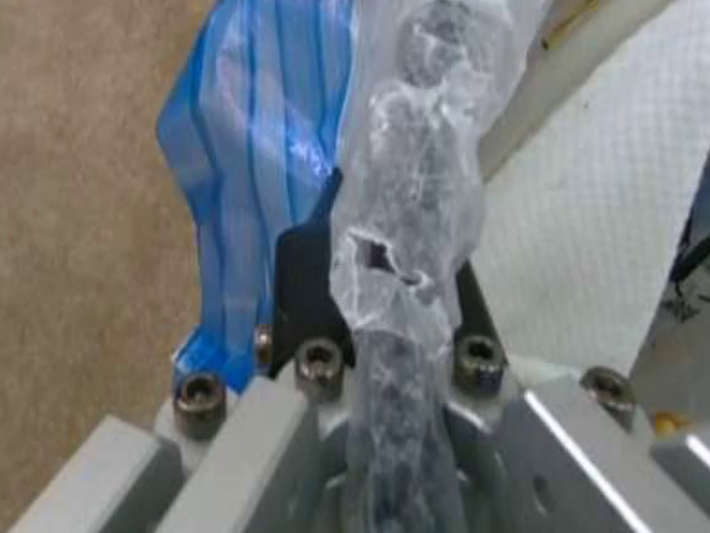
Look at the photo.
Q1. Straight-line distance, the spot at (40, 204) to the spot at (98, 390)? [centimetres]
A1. That's roughly 13.9 cm.

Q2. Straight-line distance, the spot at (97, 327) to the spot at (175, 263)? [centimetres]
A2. That's roughly 7.2 cm.

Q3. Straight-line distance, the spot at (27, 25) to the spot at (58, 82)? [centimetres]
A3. That's roughly 7.2 cm.

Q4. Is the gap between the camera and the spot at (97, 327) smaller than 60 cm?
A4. Yes

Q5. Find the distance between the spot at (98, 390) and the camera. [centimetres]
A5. It's roughly 41.9 cm from the lens.

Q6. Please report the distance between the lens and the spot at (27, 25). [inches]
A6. 21.7 in or so.

